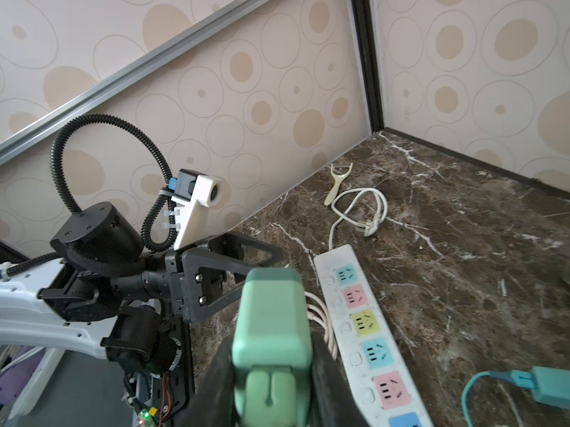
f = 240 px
Input: How far is the surface at 369,406 from where the picture was taken?
Output: 309 mm
Input: Checking: how far is the surface at 342,172 from my camera right now?
Output: 675 mm
Input: Is the surface at 517,16 less than 160 mm away from where the picture was taken?
Output: no
Input: Please report the distance between the lens and the surface at 77,245.
Output: 232 mm
